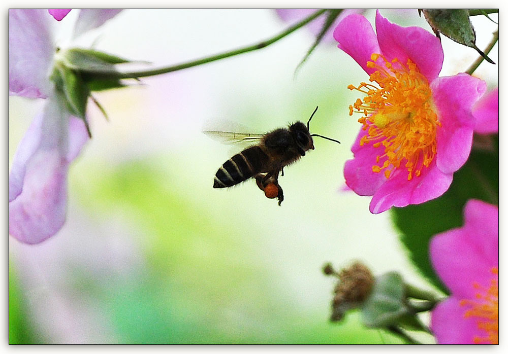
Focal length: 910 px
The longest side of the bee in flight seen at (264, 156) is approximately 1.5 centimetres.
